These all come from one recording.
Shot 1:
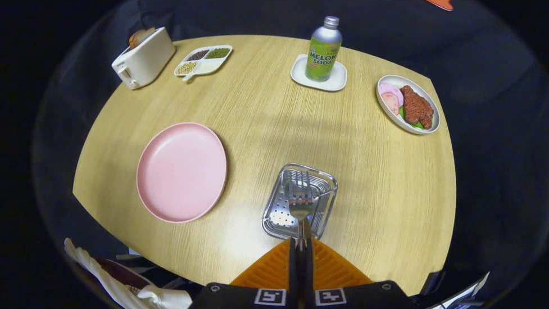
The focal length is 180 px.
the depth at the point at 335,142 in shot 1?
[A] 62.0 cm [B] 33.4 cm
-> [B]
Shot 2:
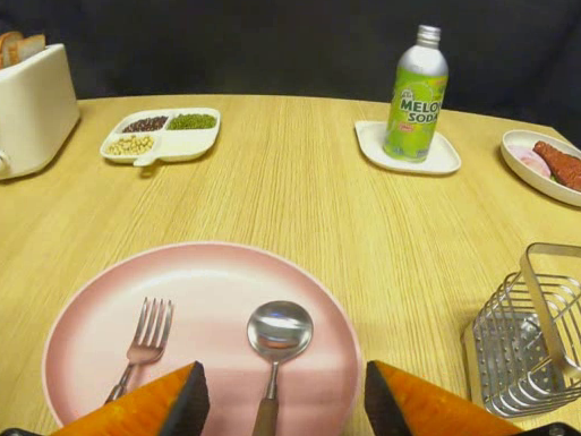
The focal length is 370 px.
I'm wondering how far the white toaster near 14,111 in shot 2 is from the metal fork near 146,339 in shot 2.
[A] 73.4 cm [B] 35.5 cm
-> [B]
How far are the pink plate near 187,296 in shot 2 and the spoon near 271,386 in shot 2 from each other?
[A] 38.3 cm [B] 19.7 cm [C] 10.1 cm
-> [C]
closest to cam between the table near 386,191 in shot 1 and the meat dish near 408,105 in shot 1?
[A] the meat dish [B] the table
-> [B]
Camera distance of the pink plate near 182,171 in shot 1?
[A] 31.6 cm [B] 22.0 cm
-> [A]
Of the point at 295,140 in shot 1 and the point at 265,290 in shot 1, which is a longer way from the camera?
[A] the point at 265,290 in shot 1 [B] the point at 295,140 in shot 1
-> [B]
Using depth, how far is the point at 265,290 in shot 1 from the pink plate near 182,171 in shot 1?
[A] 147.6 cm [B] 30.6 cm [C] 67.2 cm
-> [B]
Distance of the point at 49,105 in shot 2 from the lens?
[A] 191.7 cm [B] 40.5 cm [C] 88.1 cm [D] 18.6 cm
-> [B]
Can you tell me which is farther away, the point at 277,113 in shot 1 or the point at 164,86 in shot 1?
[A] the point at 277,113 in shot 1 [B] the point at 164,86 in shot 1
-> [B]
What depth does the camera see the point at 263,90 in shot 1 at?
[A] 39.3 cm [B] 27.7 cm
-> [A]
